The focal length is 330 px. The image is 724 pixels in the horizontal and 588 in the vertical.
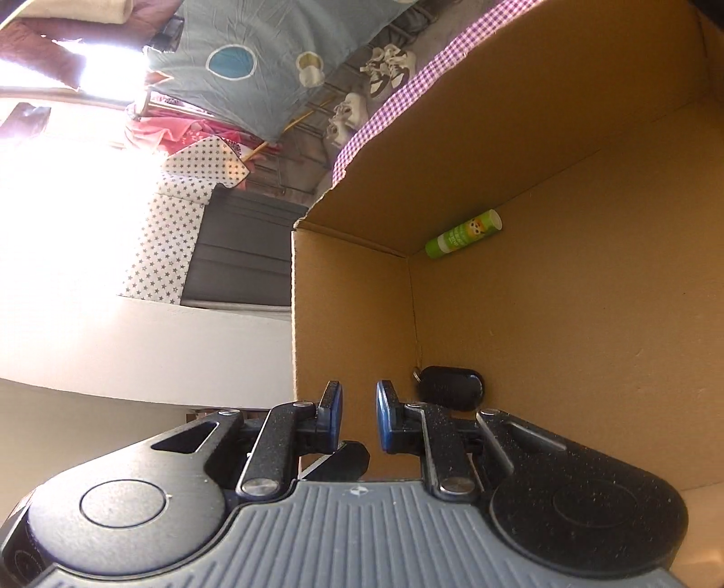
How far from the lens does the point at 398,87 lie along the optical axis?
101.8 centimetres

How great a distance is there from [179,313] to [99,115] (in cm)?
153.0

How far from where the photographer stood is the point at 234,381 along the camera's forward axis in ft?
3.091

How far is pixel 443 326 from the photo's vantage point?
0.272 metres

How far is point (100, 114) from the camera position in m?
1.255

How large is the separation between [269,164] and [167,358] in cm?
114.4

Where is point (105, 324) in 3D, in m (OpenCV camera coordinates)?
(-0.716, 0.041, 0.755)

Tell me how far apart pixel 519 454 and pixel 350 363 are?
0.198 metres

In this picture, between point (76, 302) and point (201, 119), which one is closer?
point (76, 302)

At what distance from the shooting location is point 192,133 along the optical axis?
1331 mm

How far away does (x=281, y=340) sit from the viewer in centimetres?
105.5

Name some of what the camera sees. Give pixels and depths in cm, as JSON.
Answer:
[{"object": "black oval key fob", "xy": [448, 387], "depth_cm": 24.8}]

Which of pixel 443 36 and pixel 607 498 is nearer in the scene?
pixel 607 498

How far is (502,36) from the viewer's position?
9.9 centimetres

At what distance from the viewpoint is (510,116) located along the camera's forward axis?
14.4 centimetres

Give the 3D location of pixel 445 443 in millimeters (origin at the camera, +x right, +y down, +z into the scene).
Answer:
(21, 32, 75)

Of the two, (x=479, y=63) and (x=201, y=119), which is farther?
(x=201, y=119)

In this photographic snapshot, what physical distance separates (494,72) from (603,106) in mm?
70
